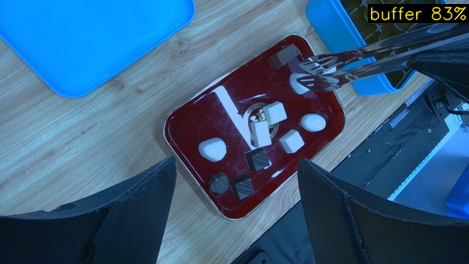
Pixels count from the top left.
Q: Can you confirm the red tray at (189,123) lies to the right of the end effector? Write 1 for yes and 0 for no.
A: 0
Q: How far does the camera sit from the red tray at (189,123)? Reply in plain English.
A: Depth: 0.300 metres.
